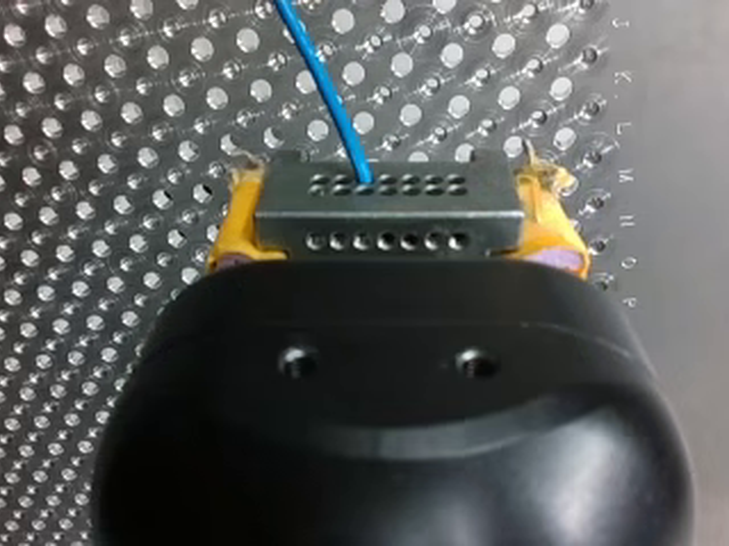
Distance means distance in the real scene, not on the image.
[INFO] the spot at pixel column 629, row 442 to the spot at pixel column 10, row 383 dist: 389 millimeters
[INFO] the spot at pixel column 659, row 422 to the spot at pixel column 443, row 315 dist: 28 millimeters
[INFO] the spot at pixel column 74, row 331 to the spot at pixel column 541, row 305 dist: 328 millimeters
[INFO] depth of the spot at pixel column 443, row 315: 87 millimeters
[INFO] the spot at pixel column 10, row 383 distance from lens: 386 millimeters
[INFO] the spot at pixel column 659, row 422 observed depth: 80 millimeters
[INFO] the spot at pixel column 363, row 73 depth from viewpoint: 280 millimeters
[INFO] distance camera to the spot at pixel column 629, row 442: 75 millimeters
